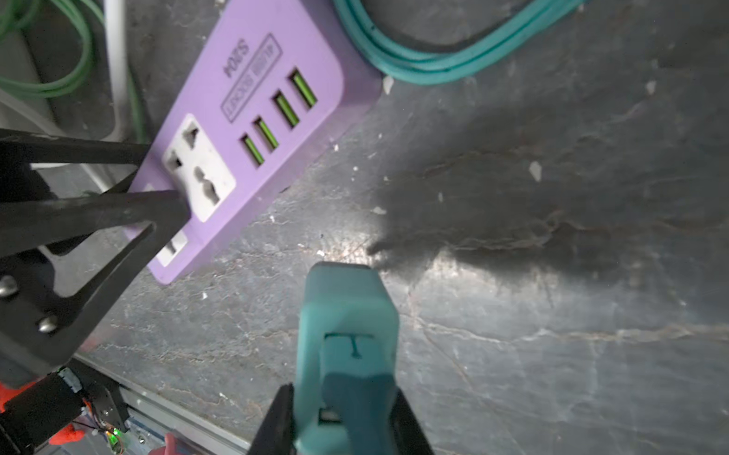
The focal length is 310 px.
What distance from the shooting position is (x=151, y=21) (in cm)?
15.0

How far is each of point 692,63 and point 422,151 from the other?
0.235ft

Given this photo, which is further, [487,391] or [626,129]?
[487,391]

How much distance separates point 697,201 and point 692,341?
1.74 inches

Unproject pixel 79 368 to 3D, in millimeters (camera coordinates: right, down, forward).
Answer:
(-359, 166, 369)

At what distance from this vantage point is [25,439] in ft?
1.04

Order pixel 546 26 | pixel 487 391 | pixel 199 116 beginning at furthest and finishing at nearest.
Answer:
pixel 487 391 > pixel 199 116 > pixel 546 26

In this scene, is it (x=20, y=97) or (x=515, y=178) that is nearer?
(x=515, y=178)

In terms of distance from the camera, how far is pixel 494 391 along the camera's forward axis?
0.472ft

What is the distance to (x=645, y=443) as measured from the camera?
0.12m

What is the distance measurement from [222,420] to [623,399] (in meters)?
0.28

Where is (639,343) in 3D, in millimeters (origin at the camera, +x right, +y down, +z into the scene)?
(94, 37, 114)

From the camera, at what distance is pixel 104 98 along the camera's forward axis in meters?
0.19

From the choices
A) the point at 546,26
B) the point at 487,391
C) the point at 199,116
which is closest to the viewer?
the point at 546,26

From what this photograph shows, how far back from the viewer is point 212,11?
0.14 metres

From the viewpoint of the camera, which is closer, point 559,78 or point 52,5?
point 559,78

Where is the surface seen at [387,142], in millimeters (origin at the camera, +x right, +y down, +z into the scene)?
(8, -32, 125)

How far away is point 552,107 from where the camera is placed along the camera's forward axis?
0.10 meters

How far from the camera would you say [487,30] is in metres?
0.10

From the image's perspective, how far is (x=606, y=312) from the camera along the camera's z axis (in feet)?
0.38

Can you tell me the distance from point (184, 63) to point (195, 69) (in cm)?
5.3

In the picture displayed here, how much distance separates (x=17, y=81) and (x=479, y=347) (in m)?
0.32

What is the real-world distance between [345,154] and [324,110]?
0.04 m
